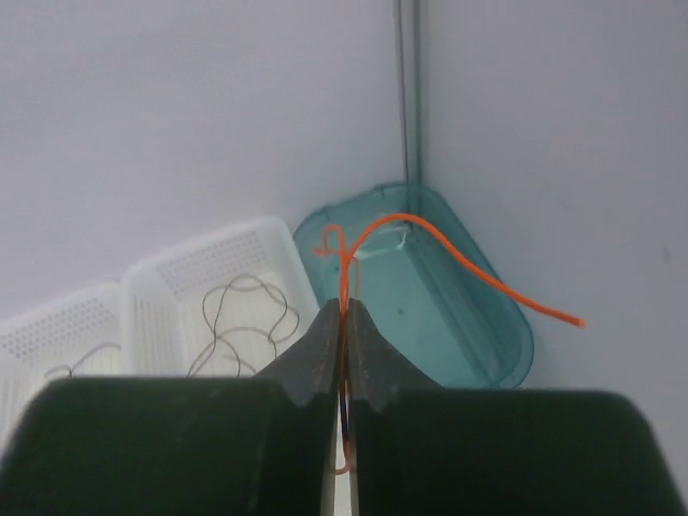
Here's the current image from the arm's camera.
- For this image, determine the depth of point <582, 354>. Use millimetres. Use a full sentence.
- The estimated depth of point <582, 354> from the camera is 430 mm.
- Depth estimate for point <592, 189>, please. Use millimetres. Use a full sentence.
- In this image, the depth of point <592, 189> is roughly 325 mm.
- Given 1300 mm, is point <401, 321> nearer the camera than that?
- yep
